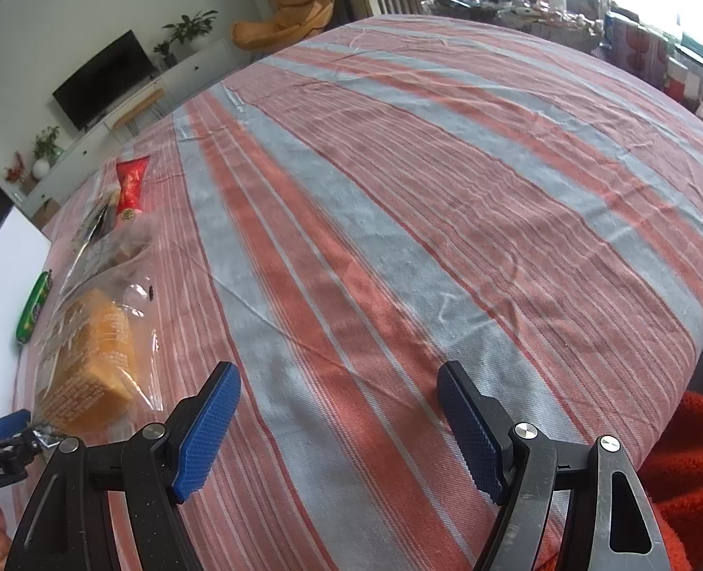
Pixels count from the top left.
How much distance lies between the spot at (587, 344) and the striped tablecloth seen at (443, 198), point to point in centimeters? -> about 11.2 centimetres
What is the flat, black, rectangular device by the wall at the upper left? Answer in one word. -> Television
What distance separates the spot at (433, 151) from the camera in centimeters? -> about 20.1 centimetres
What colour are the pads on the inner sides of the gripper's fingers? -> The pads are blue.
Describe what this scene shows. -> A gripper with two padded fingers is held over a table covered with a patterned cloth, with a few packaged items along the left side. Behind the table is a room with a television, a low cabinet, potted plants and a chair. Bright light comes in at the top right, where there is some clutter.
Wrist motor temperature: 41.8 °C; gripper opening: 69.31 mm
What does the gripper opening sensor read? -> The gripper opening reads 69.31 mm.
